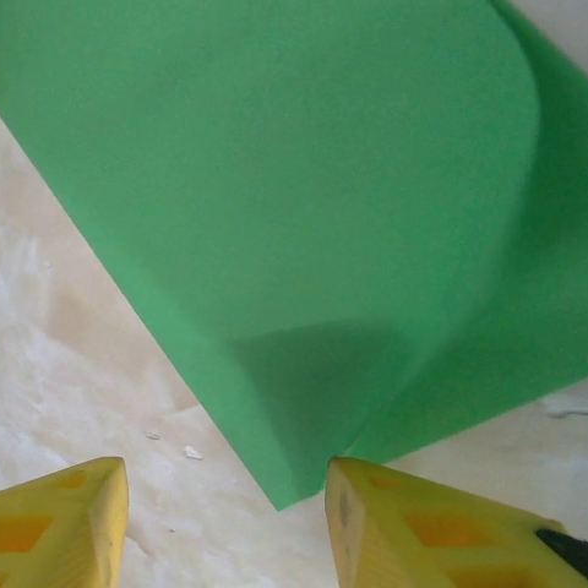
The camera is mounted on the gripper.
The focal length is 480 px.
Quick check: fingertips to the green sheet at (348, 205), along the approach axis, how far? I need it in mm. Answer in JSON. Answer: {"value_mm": 15}
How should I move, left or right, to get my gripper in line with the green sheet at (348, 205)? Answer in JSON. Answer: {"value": "right"}
